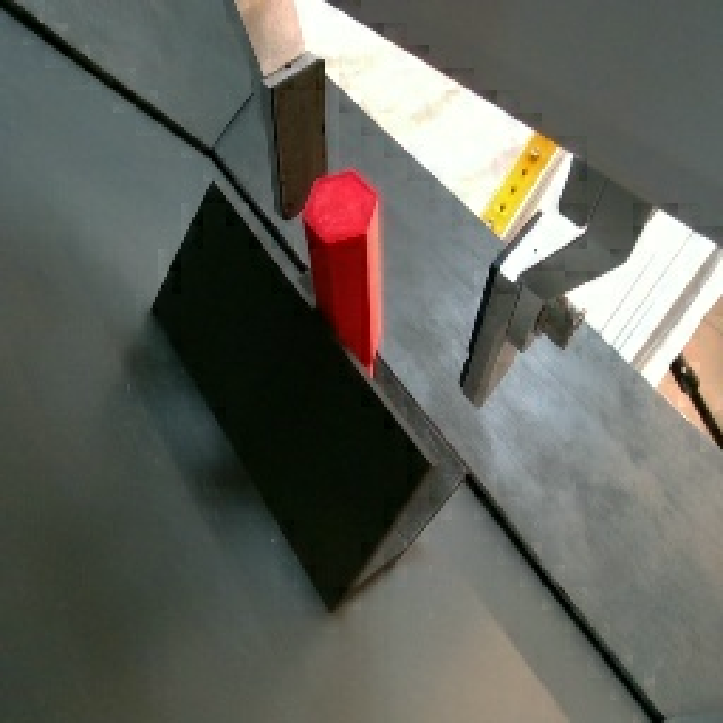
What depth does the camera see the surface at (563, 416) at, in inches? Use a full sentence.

From the viewpoint of this photo, the surface at (563, 416) is 15.1 inches away.

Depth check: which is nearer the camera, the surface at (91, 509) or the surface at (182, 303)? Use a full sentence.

Looking at the surface at (91, 509) and the surface at (182, 303), the camera sits closer to the surface at (91, 509).

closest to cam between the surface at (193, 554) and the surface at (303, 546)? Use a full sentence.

Between the surface at (303, 546) and the surface at (193, 554), the nearer to the camera turns out to be the surface at (193, 554).

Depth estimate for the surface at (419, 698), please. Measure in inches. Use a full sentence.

The photo places the surface at (419, 698) at a depth of 5.5 inches.

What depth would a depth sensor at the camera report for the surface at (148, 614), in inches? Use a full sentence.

From the lens, the surface at (148, 614) is about 3.8 inches away.

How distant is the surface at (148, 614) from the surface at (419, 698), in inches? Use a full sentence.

Going straight from the surface at (419, 698) to the surface at (148, 614) covers 3.5 inches.

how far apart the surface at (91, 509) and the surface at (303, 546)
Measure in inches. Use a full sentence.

The real-world distance between the surface at (91, 509) and the surface at (303, 546) is approximately 2.5 inches.

